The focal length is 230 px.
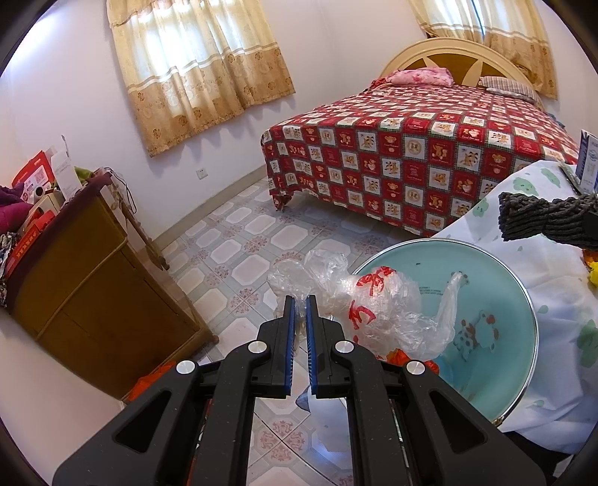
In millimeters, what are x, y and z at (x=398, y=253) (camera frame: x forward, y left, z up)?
(251, -116, -8)

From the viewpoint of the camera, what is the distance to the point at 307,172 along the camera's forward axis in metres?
1.156

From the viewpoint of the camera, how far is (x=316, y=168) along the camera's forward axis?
1.087 meters

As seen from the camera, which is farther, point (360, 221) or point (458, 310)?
point (360, 221)

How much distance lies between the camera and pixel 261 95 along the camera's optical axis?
1.780 m

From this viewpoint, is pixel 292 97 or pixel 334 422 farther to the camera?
pixel 292 97

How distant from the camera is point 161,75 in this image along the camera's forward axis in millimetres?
1144

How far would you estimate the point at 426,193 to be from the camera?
726 mm

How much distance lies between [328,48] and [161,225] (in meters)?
2.752

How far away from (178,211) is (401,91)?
2.086m

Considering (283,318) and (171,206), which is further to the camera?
(171,206)

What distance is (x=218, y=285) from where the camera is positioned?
1.195 metres

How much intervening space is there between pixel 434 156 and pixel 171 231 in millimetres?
1898

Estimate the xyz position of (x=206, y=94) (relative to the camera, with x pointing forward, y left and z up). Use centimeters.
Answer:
(142.9, 73.5, 119.6)

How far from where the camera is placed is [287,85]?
190.9cm

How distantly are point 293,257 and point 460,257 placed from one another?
995 millimetres

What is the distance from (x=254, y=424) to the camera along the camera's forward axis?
0.606m
